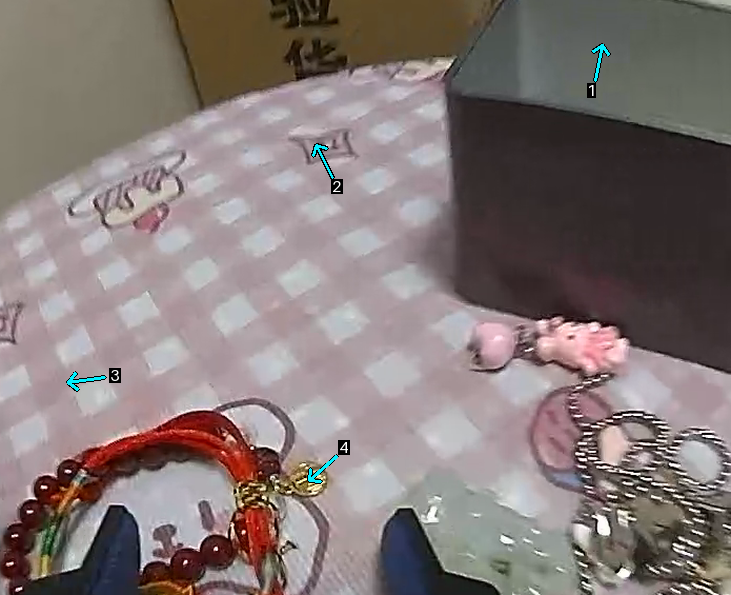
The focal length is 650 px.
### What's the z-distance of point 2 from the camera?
26.0 cm.

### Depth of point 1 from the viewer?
20.4 cm.

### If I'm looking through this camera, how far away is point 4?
15.4 cm.

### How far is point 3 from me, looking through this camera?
18.4 cm.

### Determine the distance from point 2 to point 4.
15.1 cm.

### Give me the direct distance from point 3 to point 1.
20.9 cm.

